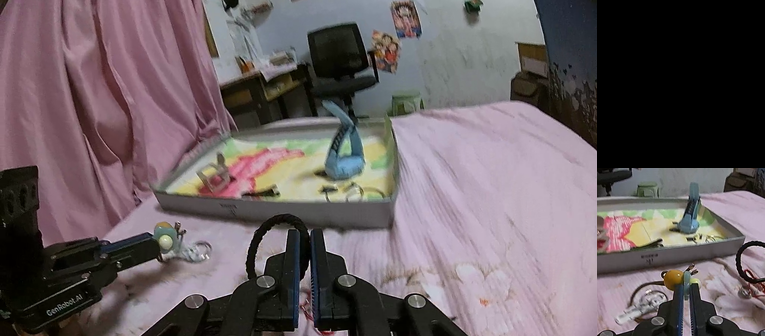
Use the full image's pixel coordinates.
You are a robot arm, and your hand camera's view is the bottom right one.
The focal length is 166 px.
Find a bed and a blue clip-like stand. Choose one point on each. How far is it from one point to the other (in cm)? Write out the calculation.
Bed: at (742, 209), depth ≈ 52.9 cm
Blue clip-like stand: at (691, 217), depth ≈ 33.2 cm
Difference across the image ≈ 19.2 cm
Depth difference = 52.9 - 33.2 = 19.7 cm
Total distance = √(difference across the image² + depth difference²) = √(19.2² + 19.7²) = 27.5 cm
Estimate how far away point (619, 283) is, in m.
0.190
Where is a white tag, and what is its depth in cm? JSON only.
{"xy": [645, 301], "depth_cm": 17.0}
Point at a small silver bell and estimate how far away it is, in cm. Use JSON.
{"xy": [753, 289], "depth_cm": 21.4}
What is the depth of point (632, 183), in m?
1.978
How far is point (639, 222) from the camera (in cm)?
35.9
